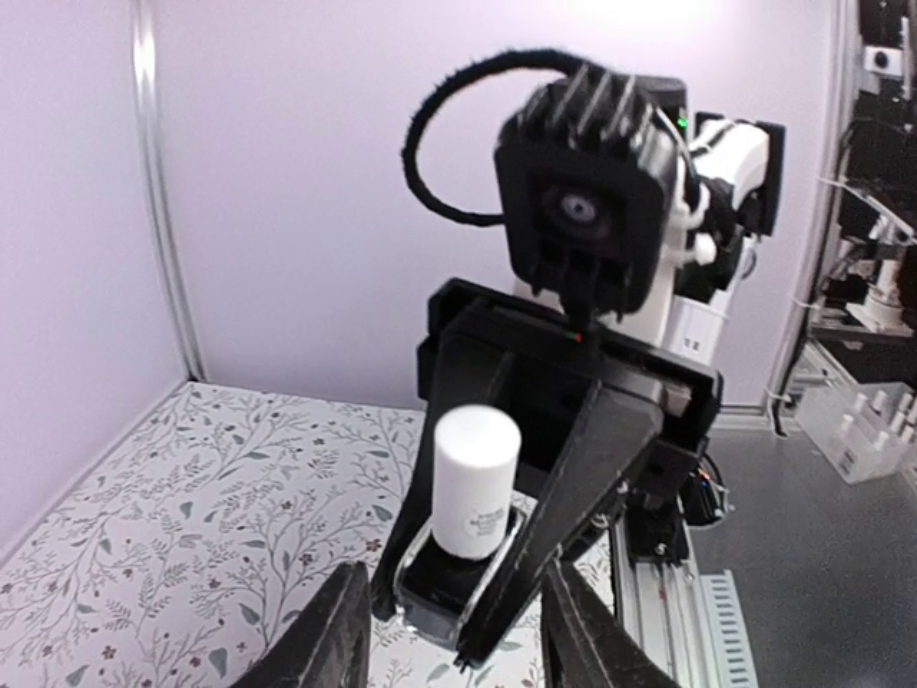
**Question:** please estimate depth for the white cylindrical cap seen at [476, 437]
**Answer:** The white cylindrical cap seen at [476, 437] sits about 8.6 cm away.

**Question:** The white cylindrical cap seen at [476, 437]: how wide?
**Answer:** 1.5 cm or so.

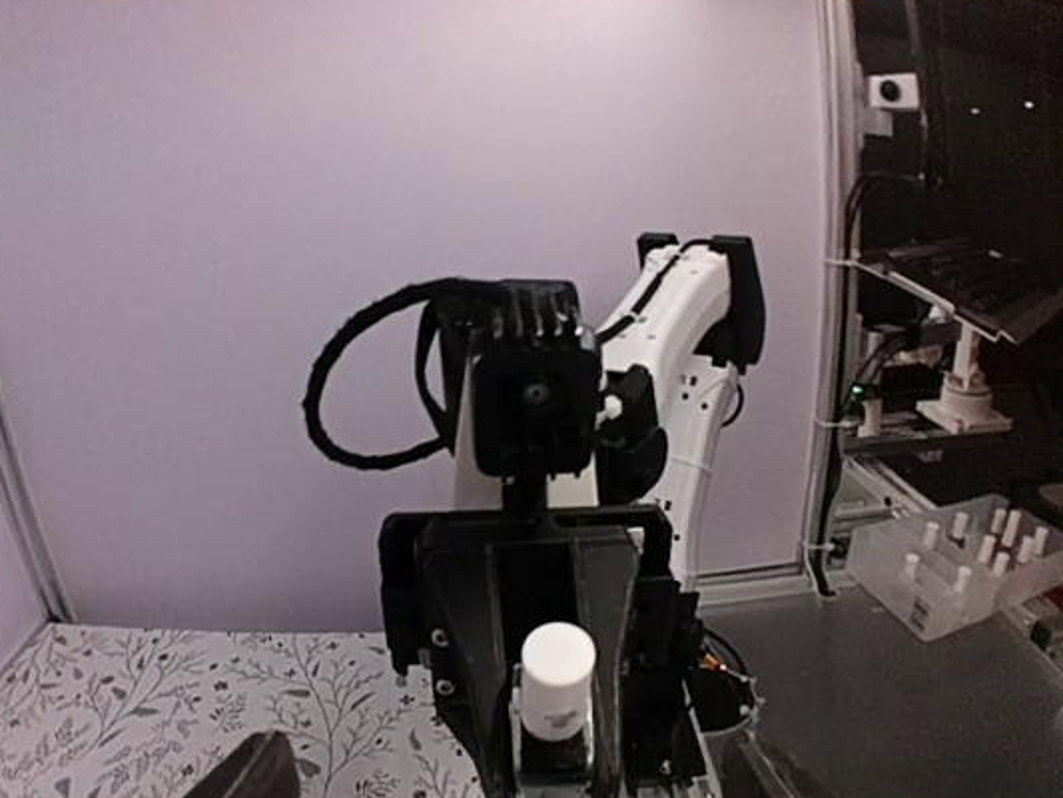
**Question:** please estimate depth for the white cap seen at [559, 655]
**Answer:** The white cap seen at [559, 655] sits about 13.7 cm away.

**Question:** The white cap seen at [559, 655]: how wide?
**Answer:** 1.4 cm or so.

